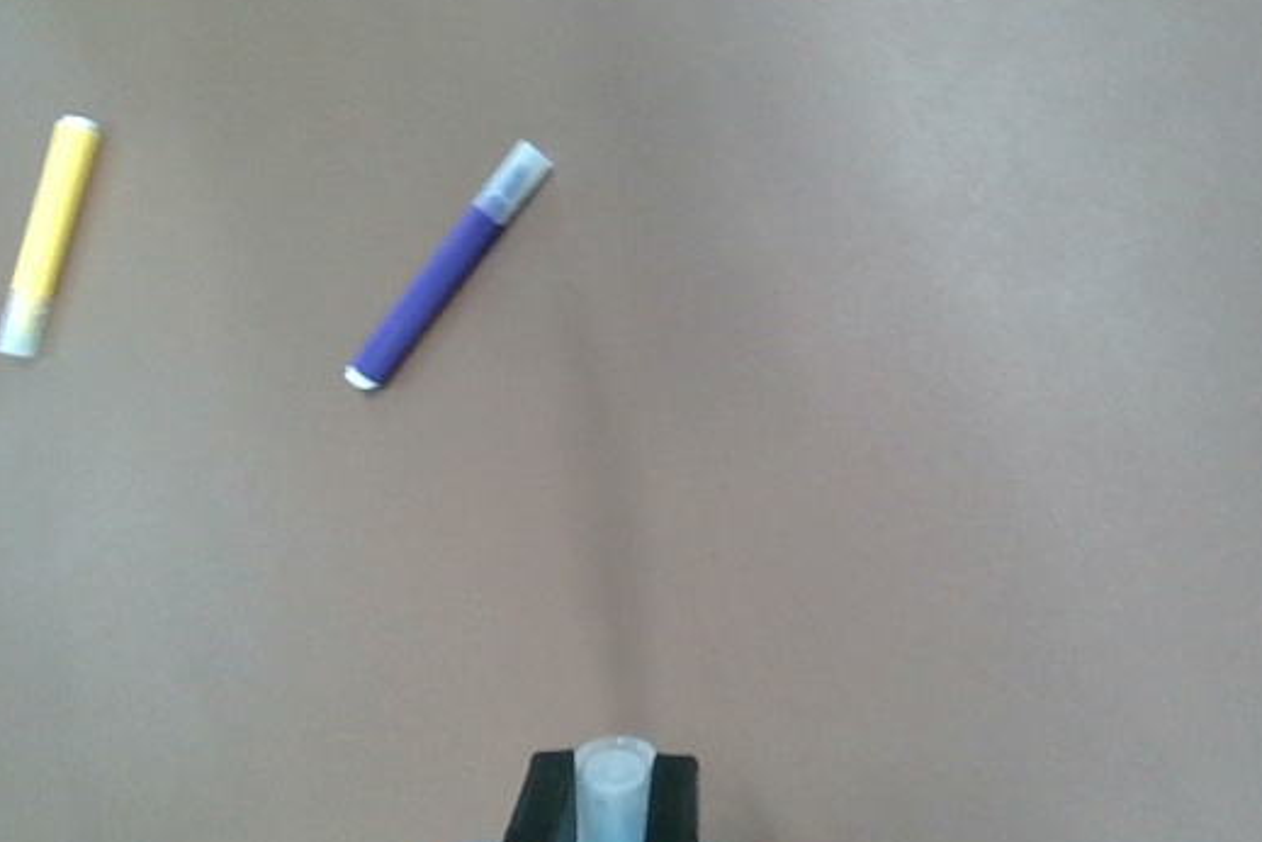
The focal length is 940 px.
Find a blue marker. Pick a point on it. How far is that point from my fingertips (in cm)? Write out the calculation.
Where the fingertips would meet: pixel (620, 816), depth ≈ 16.4 cm
Blue marker: pixel (526, 166), depth ≈ 41.1 cm
Ahead = object depth - fingertip depth = 41.1 - 16.4 = 24.7 cm
Right of the fingertips ≈ -5.7 cm
Down from the fingertips ≈ -19.4 cm
Distance = √(ahead² + right² + down²) = √(24.7² + (-5.7)² + (-19.4)²) = 31.9 cm
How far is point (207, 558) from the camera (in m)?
0.457
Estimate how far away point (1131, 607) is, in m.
0.319
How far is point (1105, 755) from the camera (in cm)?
31.8
